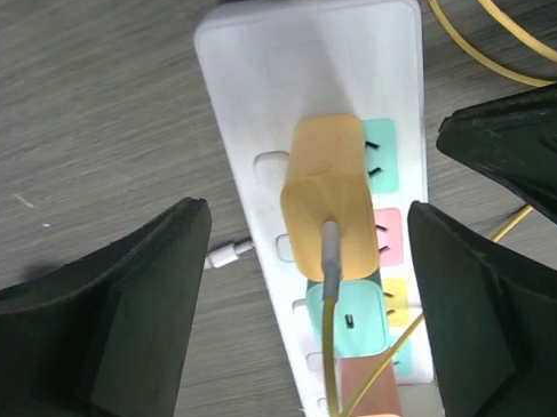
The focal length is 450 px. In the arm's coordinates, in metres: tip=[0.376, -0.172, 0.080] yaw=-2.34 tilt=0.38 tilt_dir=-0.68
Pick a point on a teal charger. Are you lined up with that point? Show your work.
Teal charger: pixel (360, 320)
Going straight down, the gripper lands at: (307, 207)
Gap right in the picture: about 0.019 m
Gap up in the picture: about -0.044 m
Picture right, in the arm's axes = (cos(yaw), sin(yaw)) = (cos(-2.34), sin(-2.34)) = (-0.696, -0.718)
Picture up, in the arm's axes = (-sin(yaw), cos(yaw)) = (0.718, -0.696)
Move = gap right * picture right + gap up * picture up = 0.019 * (-0.696, -0.718) + (-0.044) * (0.718, -0.696) = (-0.045, 0.017) m
Target = tip + move = (0.376, -0.172) + (-0.045, 0.017) = (0.331, -0.155) m
Length of the move = sqrt((-0.045)^2 + 0.017^2) = 0.048 m
Lined up (within 0.02 m)? 0.048 >= 0.02, so no
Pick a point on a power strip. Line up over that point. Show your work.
Power strip: pixel (285, 61)
Going straight down, the gripper lands at: (307, 207)
Gap right in the picture: about -0.009 m
Gap up in the picture: about 0.040 m
Picture right, in the arm's axes = (cos(yaw), sin(yaw)) = (cos(-2.34), sin(-2.34)) = (-0.696, -0.718)
Picture up, in the arm's axes = (-sin(yaw), cos(yaw)) = (0.718, -0.696)
Move = gap right * picture right + gap up * picture up = -0.009 * (-0.696, -0.718) + 0.040 * (0.718, -0.696) = (0.035, -0.021) m
Target = tip + move = (0.376, -0.172) + (0.035, -0.021) = (0.411, -0.193) m
Length of the move = sqrt(0.035^2 + (-0.021)^2) = 0.041 m
Lined up already (within 0.02 m)? 0.041 >= 0.02, so no
